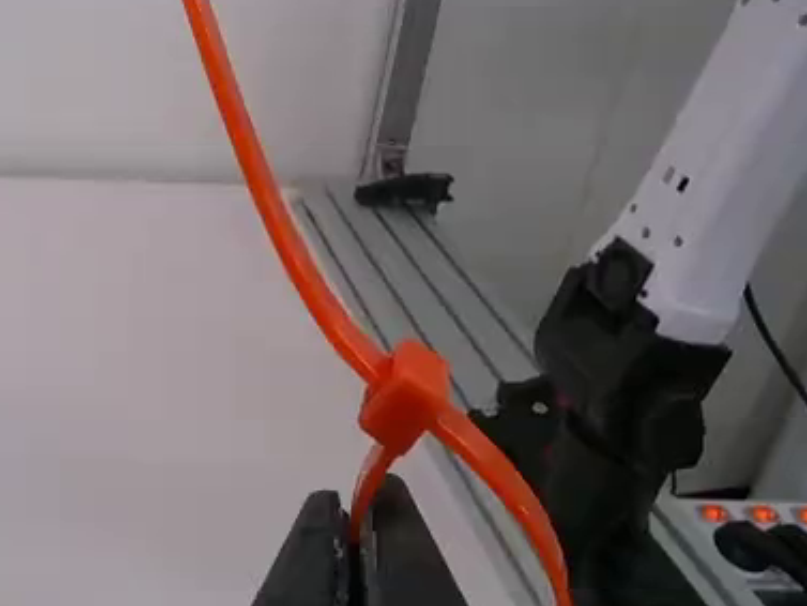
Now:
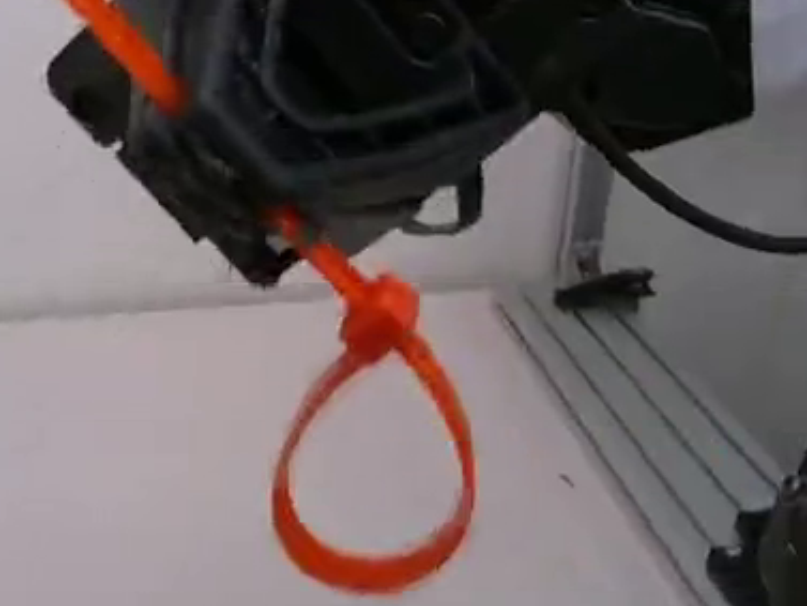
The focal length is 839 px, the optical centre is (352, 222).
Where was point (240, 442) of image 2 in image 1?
[2, 300]
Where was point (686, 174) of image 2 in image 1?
[496, 92]
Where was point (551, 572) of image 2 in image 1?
[314, 435]
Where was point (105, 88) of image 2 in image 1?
moved
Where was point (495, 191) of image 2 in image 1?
[308, 84]
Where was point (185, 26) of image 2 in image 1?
moved
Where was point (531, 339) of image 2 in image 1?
[328, 230]
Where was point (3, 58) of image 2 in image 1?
out of view
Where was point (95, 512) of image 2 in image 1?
out of view
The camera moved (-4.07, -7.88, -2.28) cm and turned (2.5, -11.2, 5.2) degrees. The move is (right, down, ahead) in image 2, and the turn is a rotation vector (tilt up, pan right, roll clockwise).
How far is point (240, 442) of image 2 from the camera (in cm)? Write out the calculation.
Match in image 1: (2, 300)
Lens distortion: small
Corrected for the turn = (2, 300) rotated by (-2.5, 11.2, -5.2) degrees = (190, 354)
Shift in y = 354 - 442 = -88 px
Pixels from centre = 354 - 222 = 132 px
Depth = (focal length * move down - pixels from centre * move ahead) / shift = (839 * (-7.88) - 132 * (-2.28)) / (-88) = (-6611.32 - (-300.96)) / (-88) = -6310.36 / (-88) = 71.7 cm
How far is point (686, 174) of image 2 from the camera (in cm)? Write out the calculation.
Match in image 1: (496, 92)
Lens distortion: small
Corrected for the turn = (496, 92) rotated by (-2.5, 11.2, -5.2) degrees = (660, 103)
Shift in y = 103 - 174 = -71 px
Pixels from centre = 103 - 222 = -119 px
Depth = (focal length * move down - pixels from centre * move ahead) / shift = (839 * (-7.88) - (-119) * (-2.28)) / (-71) = (-6611.32 - 271.32) / (-71) = -6882.64 / (-71) = 96.9 cm
